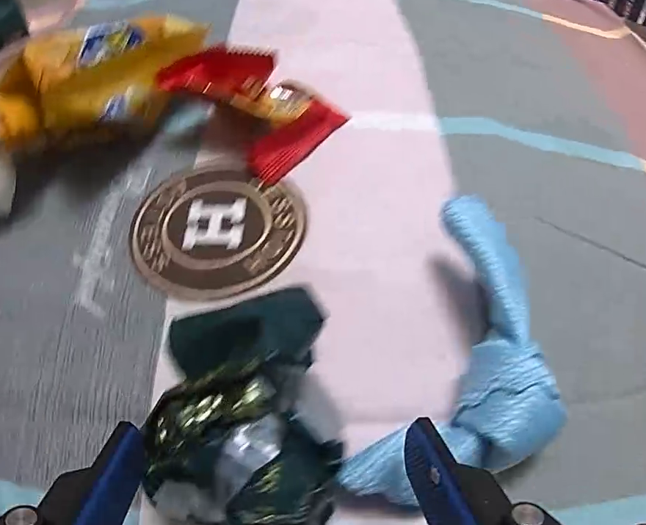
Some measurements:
Which is more close to camera, the spot at [233, 478] or the spot at [508, 200]? Use a full sentence.
When the spot at [233, 478] and the spot at [508, 200] are compared by distance to the camera, the closer is the spot at [233, 478].
How far does the camera sit from the spot at [12, 45]? Use a full sentence.
The depth of the spot at [12, 45] is 29.3 cm.
Between the spot at [12, 45] and the spot at [508, 200], how far is it? Use a full sentence.
The estimated distance from the spot at [12, 45] to the spot at [508, 200] is 40.2 cm.
Work out which of the spot at [0, 1] and the spot at [87, 392] is closer to the camera. Use a full sentence.
Between the spot at [87, 392] and the spot at [0, 1], the nearer to the camera turns out to be the spot at [87, 392].
the depth at the spot at [455, 301]? Use a full sentence.
Measured from the camera, the spot at [455, 301] is 18.7 cm away.
